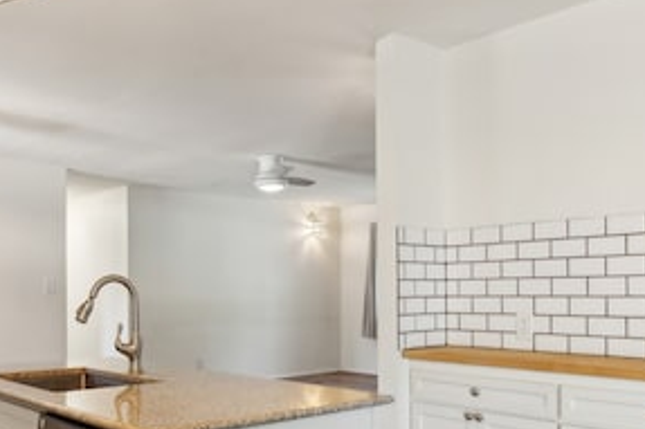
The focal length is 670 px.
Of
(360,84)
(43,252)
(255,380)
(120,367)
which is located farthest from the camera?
(43,252)

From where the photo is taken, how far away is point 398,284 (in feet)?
9.75

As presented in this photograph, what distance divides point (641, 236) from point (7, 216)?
496cm

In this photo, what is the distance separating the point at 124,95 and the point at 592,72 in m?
2.59

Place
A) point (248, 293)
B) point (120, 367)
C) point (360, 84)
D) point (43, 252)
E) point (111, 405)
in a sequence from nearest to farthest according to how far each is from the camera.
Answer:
point (111, 405), point (120, 367), point (360, 84), point (43, 252), point (248, 293)

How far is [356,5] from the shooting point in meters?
2.83

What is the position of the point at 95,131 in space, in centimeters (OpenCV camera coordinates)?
(-164, -59, 488)

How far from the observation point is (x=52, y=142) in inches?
205

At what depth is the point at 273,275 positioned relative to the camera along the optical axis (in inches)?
331

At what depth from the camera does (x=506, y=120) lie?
10.0 feet

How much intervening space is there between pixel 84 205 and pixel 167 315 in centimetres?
176

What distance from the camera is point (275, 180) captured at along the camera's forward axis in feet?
18.8

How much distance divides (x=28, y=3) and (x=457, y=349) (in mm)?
2284

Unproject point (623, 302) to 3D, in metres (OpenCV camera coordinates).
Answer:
(1.16, 0.35, 2.63)

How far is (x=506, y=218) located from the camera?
119 inches

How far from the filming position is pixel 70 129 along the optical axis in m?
4.80

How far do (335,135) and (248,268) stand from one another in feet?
11.4

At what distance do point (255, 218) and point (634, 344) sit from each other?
6093 millimetres

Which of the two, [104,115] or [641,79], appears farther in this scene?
[104,115]

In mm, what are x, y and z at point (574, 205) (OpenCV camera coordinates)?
(1029, -27, 2818)

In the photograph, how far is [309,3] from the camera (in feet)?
9.22

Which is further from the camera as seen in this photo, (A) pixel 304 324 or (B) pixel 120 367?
(A) pixel 304 324

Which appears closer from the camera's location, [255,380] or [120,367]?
[255,380]
